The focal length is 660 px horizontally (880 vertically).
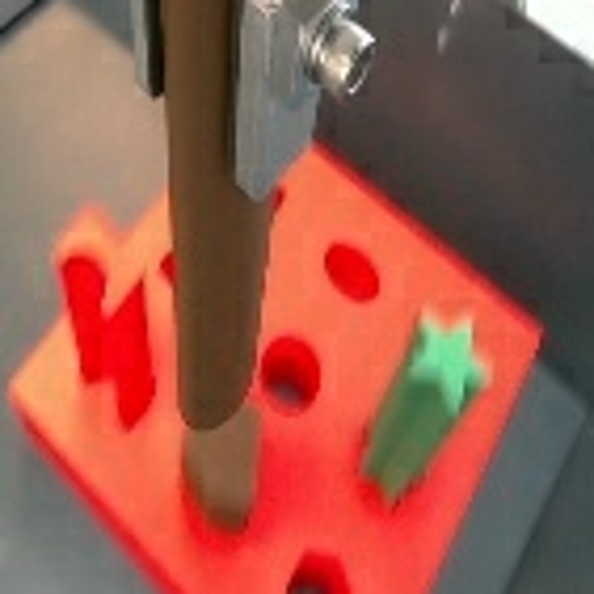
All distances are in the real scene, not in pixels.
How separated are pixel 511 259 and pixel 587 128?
0.279 ft

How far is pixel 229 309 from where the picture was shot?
188mm

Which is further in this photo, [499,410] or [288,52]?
[499,410]

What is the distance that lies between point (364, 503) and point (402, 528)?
0.021m

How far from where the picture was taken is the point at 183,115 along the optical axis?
137mm

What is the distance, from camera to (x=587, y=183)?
0.415 meters

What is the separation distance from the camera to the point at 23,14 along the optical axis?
0.536 metres

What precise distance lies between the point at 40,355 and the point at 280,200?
174mm

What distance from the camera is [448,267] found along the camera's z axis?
17.38 inches

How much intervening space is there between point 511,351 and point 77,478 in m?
0.264

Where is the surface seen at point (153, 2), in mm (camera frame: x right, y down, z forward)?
(-30, -46, 132)

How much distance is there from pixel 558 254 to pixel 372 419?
0.512 ft

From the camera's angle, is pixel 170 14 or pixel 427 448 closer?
pixel 170 14

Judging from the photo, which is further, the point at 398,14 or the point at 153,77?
the point at 398,14

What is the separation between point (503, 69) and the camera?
0.417 metres

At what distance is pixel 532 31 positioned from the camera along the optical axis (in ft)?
1.313

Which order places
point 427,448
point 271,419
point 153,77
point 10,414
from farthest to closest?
1. point 10,414
2. point 271,419
3. point 427,448
4. point 153,77

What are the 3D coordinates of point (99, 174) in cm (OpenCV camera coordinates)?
(-15.1, -7.0, 48.5)

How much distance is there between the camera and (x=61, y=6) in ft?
1.790

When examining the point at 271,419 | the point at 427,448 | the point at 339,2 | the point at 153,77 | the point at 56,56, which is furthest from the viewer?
the point at 56,56

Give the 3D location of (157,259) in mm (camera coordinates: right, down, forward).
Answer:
(-88, -18, 408)

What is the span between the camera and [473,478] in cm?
38.9

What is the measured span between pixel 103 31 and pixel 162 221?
0.652ft
